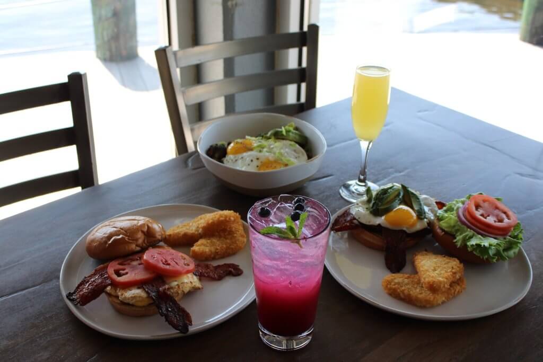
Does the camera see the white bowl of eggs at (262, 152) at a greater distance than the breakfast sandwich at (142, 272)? yes
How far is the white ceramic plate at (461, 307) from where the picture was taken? 0.899 metres
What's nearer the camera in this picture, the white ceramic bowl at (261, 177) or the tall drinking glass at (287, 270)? the tall drinking glass
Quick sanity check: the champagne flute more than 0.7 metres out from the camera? yes
